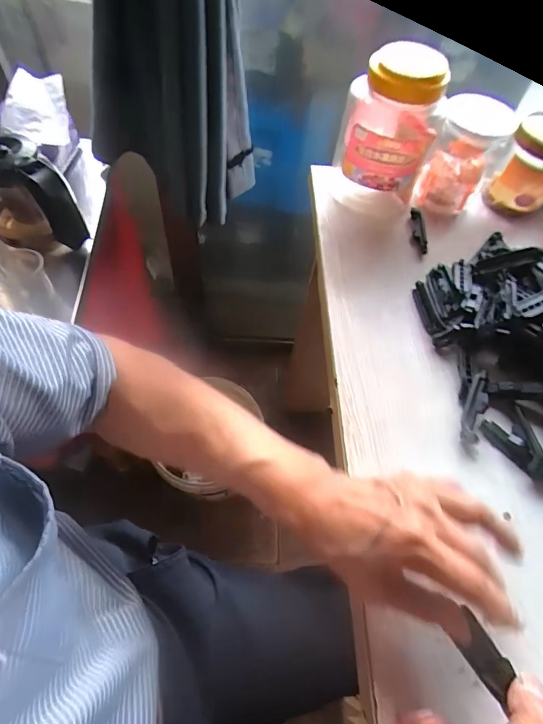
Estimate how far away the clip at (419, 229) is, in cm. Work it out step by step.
Opposite edges: (414, 208), (422, 256)
True size ~ 6.3 cm
Size in the image = sqrt((422 - 414)**2 + (256 - 208)**2) = 49 px
Focal length ~ 400 px
Distance = focal length * true size / size in the image = 400 * 6.3 / 49 = 51.4 cm
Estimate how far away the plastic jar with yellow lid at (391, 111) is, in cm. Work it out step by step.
Opposite edges: (418, 42), (365, 187)
True size ~ 17.9 cm
Size in the image = sqrt((418 - 365)**2 + (187 - 42)**2) = 154 px
Distance = focal length * true size / size in the image = 400 * 17.9 / 154 = 46.5 cm
